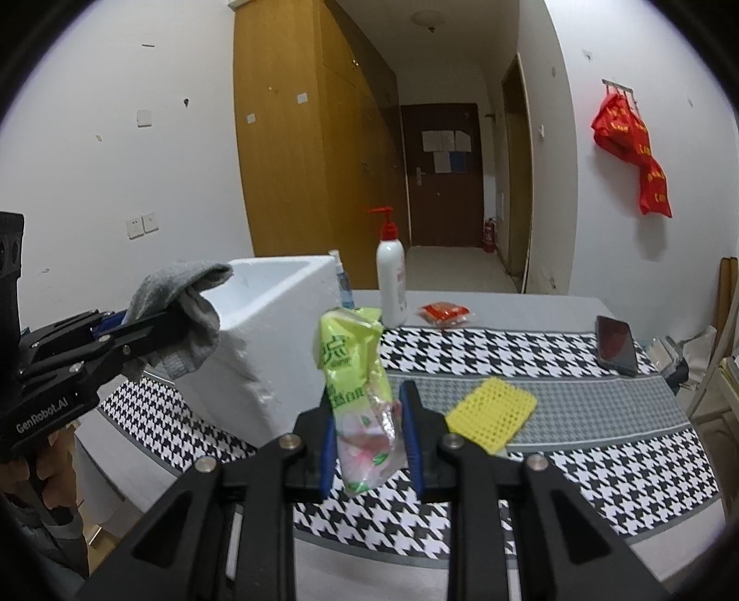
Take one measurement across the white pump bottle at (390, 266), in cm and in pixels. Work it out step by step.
True span ≈ 4.6 cm
Endpoints: (376, 268), (404, 265)
Span in pixels = √((404 - 376)² + (268 - 265)²) = 28 px
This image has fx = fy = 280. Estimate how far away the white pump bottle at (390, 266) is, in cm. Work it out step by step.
Distance = focal length × true span / span in pixels = 280 × 4.6 / 28 = 46.0 cm
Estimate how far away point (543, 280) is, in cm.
159.4
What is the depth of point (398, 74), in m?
2.83
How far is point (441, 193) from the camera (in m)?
3.52
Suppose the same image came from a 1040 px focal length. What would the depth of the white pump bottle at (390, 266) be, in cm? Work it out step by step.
Distance = focal length × true span / span in pixels = 1040 × 4.6 / 28 = 170.9 cm
